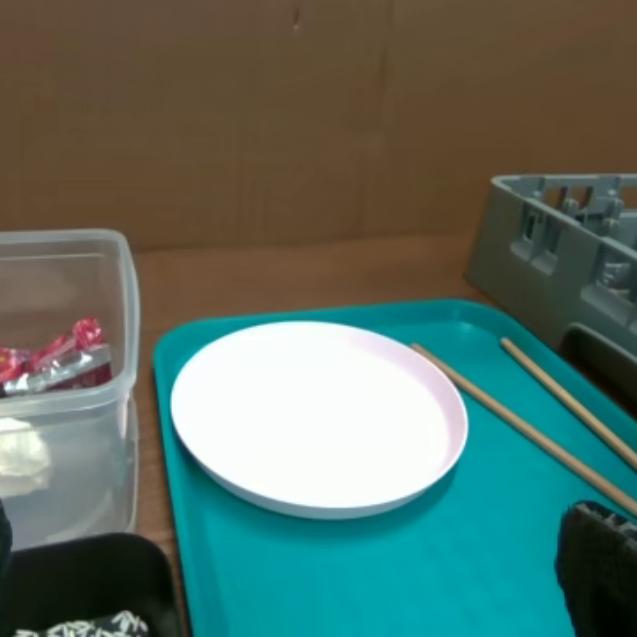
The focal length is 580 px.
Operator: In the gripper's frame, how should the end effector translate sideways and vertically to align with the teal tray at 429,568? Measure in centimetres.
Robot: 7.2 cm right and 16.6 cm down.
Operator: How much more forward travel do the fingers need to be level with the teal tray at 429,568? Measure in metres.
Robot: ~0.132 m.
